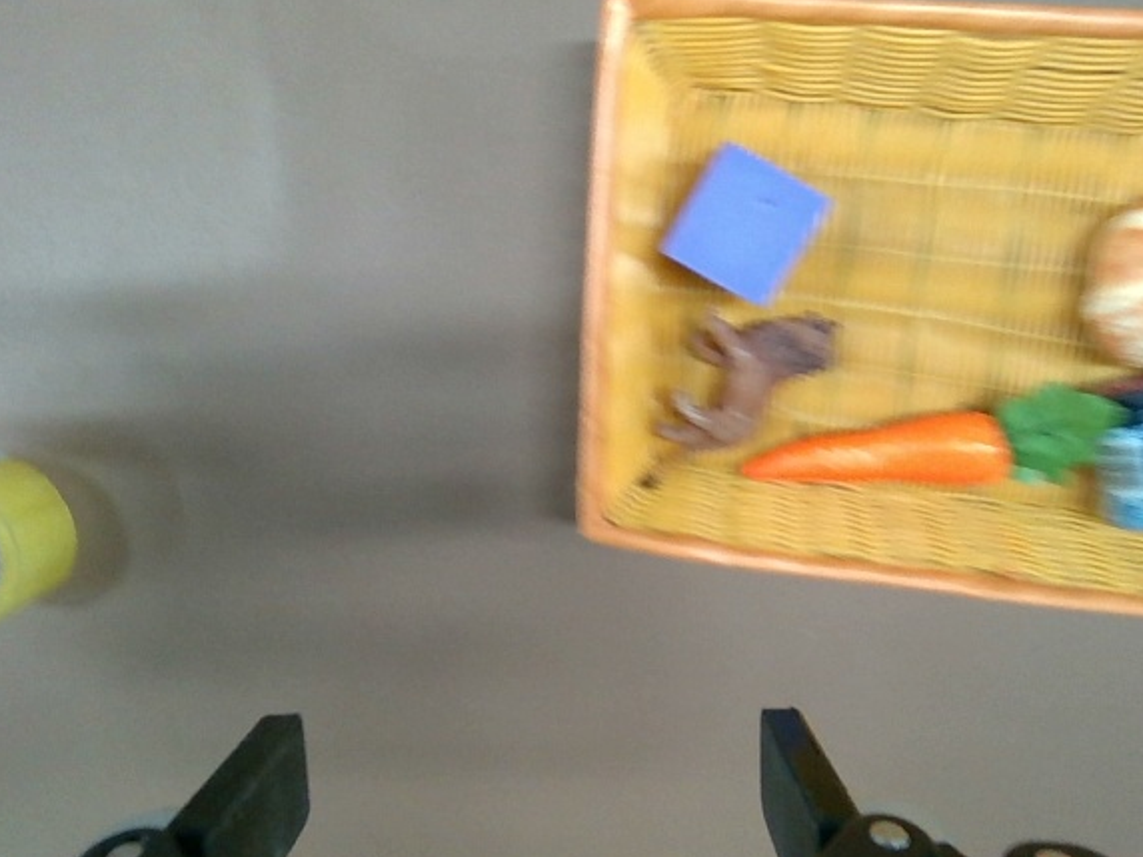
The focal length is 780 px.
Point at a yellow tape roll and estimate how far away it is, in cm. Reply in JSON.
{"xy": [8, 522], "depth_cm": 50.3}
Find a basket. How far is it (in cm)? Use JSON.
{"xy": [972, 136], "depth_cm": 41.5}
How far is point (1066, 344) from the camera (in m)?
0.434
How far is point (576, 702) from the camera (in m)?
0.521
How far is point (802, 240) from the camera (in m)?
0.381
